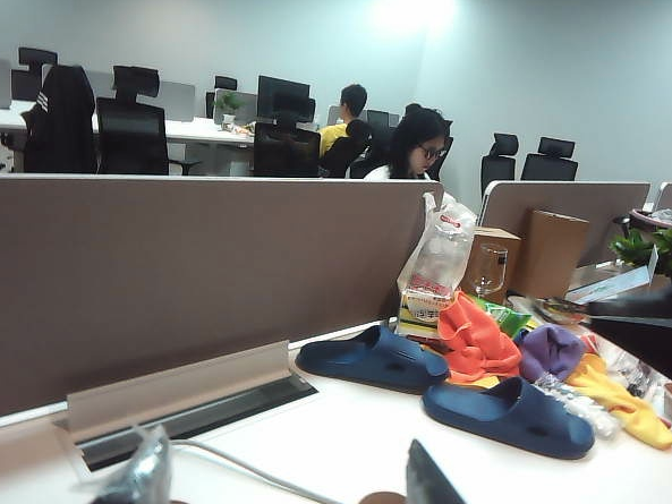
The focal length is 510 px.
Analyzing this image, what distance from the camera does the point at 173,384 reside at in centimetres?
79.2

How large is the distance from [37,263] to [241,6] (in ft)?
16.19

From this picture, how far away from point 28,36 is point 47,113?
218.6cm

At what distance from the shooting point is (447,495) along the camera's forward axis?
0.08 m

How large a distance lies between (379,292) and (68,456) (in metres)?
0.65

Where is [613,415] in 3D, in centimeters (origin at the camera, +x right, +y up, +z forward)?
(49.6, -29.2, 92.5)

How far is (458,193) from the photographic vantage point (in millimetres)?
5576

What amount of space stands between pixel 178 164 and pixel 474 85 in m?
3.24

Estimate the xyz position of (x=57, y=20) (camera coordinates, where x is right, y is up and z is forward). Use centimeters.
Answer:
(-229.1, 190.1, 424.3)

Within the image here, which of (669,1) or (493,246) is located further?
(669,1)

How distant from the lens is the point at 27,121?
2.58 metres

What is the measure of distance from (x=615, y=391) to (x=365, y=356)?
49.1cm

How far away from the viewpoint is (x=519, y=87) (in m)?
5.02

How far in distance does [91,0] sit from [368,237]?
14.539 feet

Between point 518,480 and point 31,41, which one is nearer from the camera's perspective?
point 518,480

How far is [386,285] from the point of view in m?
1.12

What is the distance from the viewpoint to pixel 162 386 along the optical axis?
2.560ft

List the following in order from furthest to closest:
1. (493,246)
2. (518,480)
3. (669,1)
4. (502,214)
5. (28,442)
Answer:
(669,1) → (502,214) → (493,246) → (518,480) → (28,442)

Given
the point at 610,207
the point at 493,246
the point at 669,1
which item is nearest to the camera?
the point at 493,246

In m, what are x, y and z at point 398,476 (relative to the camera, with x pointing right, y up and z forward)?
(0.087, -0.314, 0.722)

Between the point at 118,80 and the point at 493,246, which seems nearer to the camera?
the point at 493,246

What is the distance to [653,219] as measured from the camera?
1678mm

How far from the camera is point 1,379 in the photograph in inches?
25.72
